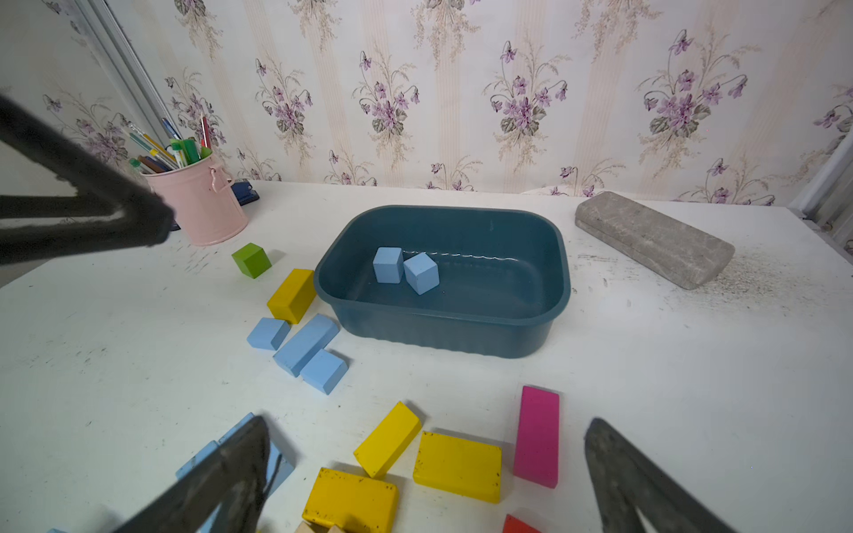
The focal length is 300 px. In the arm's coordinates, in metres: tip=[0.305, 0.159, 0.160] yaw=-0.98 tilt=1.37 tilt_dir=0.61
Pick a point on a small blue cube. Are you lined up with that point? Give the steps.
Small blue cube: pixel (422, 269)
Where the gripper would land if it went straight down: below the picture
Gap right in the picture: about -0.022 m
Gap up in the picture: about 0.231 m
Picture right, in the arm's axes = (cos(yaw), sin(yaw)) = (cos(-0.98), sin(-0.98)) = (0.557, -0.830)
Picture up, in the arm's axes = (-sin(yaw), cos(yaw)) = (0.830, 0.557)
Move = gap right * picture right + gap up * picture up = -0.022 * (0.557, -0.830) + 0.231 * (0.830, 0.557) = (0.179, 0.147) m
Goal = tip + move = (0.305, 0.159) + (0.179, 0.147) = (0.484, 0.306) m
Length of the move = sqrt(0.179^2 + 0.147^2) = 0.232 m
Lined up (within 0.02 m)? 0.232 >= 0.02, so no
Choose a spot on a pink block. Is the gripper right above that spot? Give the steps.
Pink block: pixel (537, 443)
Where the gripper would land if it went straight down: below the picture
Gap right in the picture: about 0.066 m
Gap up in the picture: about 0.055 m
Picture right, in the arm's axes = (cos(yaw), sin(yaw)) = (cos(-0.98), sin(-0.98)) = (0.557, -0.830)
Picture up, in the arm's axes = (-sin(yaw), cos(yaw)) = (0.830, 0.557)
Move = gap right * picture right + gap up * picture up = 0.066 * (0.557, -0.830) + 0.055 * (0.830, 0.557) = (0.082, -0.024) m
Goal = tip + move = (0.305, 0.159) + (0.082, -0.024) = (0.387, 0.135) m
Length of the move = sqrt(0.082^2 + (-0.024)^2) = 0.085 m
Lined up (within 0.02 m)? 0.085 >= 0.02, so no
